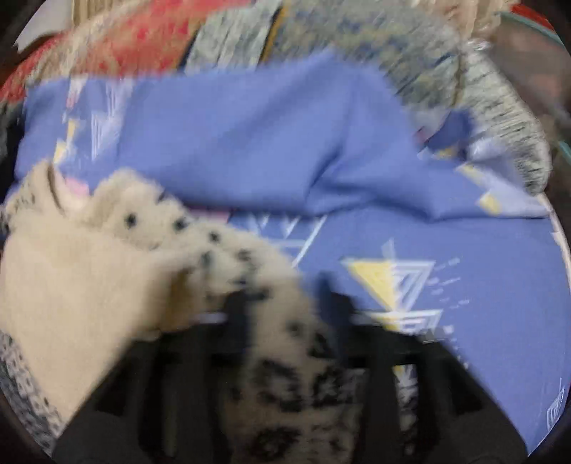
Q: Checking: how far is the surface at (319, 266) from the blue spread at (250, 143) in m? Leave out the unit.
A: 0.100
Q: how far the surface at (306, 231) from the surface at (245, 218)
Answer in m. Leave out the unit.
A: 0.043
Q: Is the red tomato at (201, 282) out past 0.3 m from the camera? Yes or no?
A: not in view
